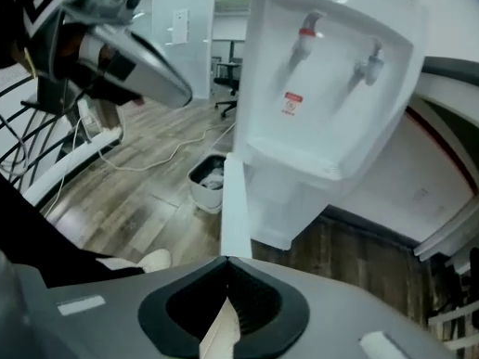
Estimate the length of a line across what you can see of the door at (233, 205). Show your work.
Actual size ≈ 4.3 cm
Opposite edges: (222, 205), (247, 205)
Size in pixels = 247 − 222 = 25 px
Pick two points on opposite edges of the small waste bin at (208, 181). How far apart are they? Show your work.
Actual size ≈ 26.6 cm
Opposite edges: (203, 209), (208, 155)
Size in pixels = √((208 − 203)² + (209 − 155)²) = 54 px
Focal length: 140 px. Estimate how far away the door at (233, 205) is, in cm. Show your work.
Depth = focal length × actual size ÷ size in pixels = 140 × 4.3 ÷ 25 = 24.1 cm
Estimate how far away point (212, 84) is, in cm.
217.3
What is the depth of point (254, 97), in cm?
25.0
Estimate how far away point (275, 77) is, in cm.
21.3
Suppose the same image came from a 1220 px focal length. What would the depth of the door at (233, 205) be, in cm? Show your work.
Depth = focal length × actual size ÷ size in pixels = 1220 × 4.3 ÷ 25 = 209.8 cm
